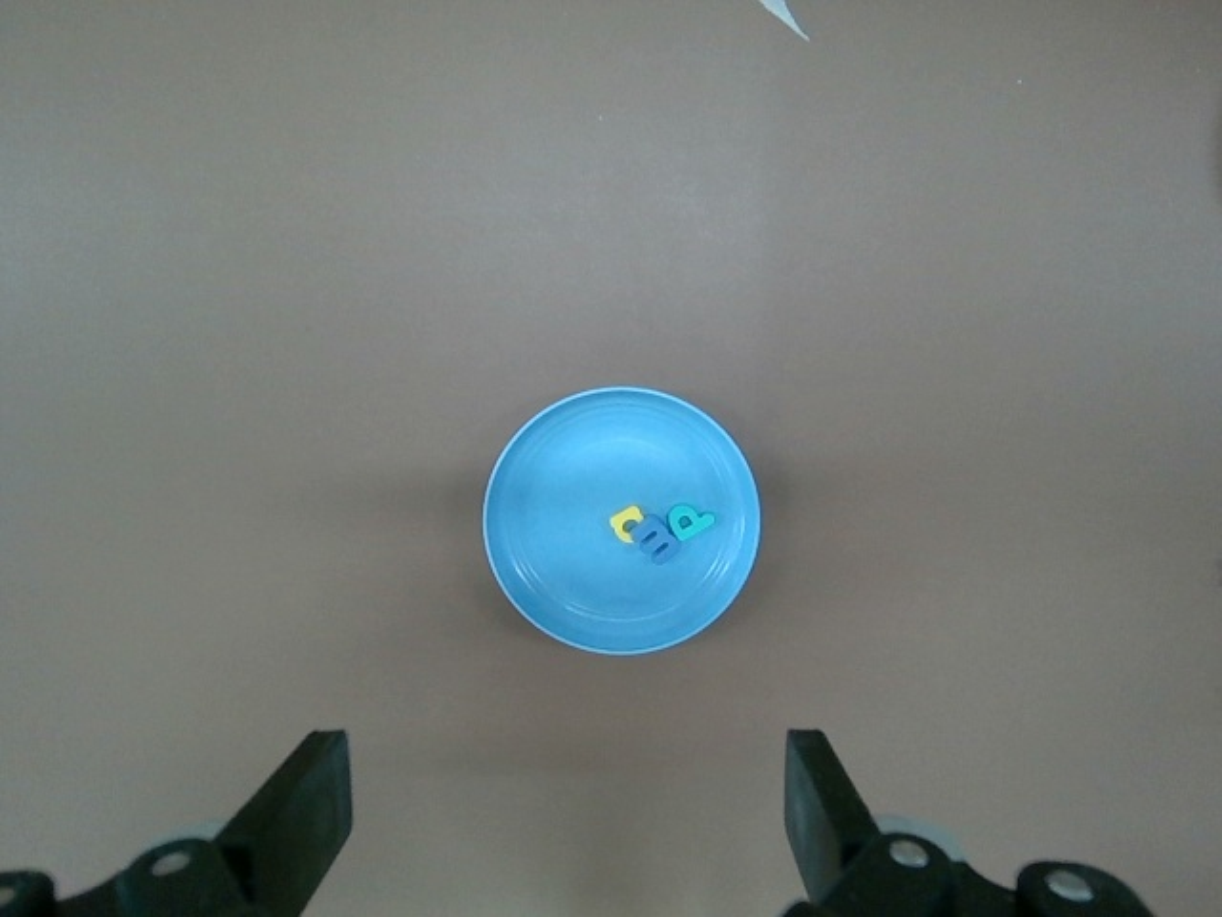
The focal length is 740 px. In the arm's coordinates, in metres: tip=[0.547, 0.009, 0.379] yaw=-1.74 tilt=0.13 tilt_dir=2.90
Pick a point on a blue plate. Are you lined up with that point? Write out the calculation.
Blue plate: pixel (608, 449)
Where the gripper would land: (607, 440)
Offset right in the picture ≈ 0.001 m
Offset up in the picture ≈ -0.006 m
Picture right, in the arm's axes = (cos(yaw), sin(yaw)) = (cos(-1.74), sin(-1.74)) = (-0.168, -0.986)
Picture up, in the arm's axes = (-sin(yaw), cos(yaw)) = (0.986, -0.168)
Move = offset right · picture right + offset up · picture up = 0.001 · (-0.168, -0.986) + (-0.006) · (0.986, -0.168) = (-0.006, 0.000) m
Target = tip + move = (0.547, 0.009) + (-0.006, 0.000) = (0.541, 0.009) m
Length of the move = √((-0.006)² + 0.000²) = 0.006 m
Lined up (within 0.02 m)? 0.006 < 0.02, so yes
